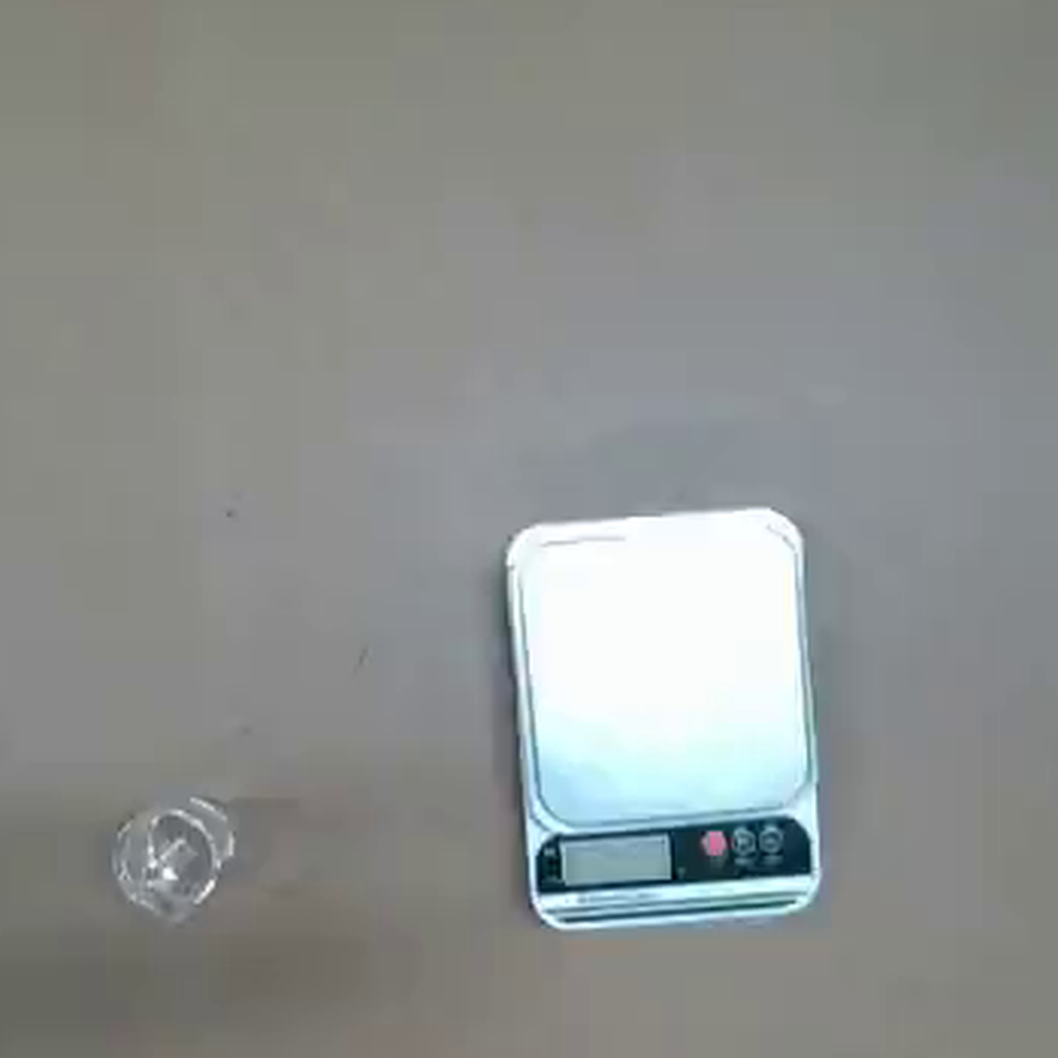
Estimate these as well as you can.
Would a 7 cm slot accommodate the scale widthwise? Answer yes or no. No
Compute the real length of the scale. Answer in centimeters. It's about 20 cm long.
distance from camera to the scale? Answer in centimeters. Around 57 cm.
